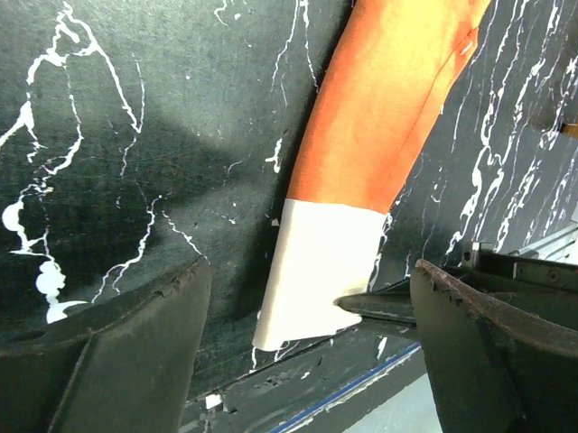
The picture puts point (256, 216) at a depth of 190mm.
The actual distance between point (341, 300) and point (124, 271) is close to 118mm.
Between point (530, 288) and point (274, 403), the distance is 177mm.
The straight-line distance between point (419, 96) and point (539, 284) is 117mm.
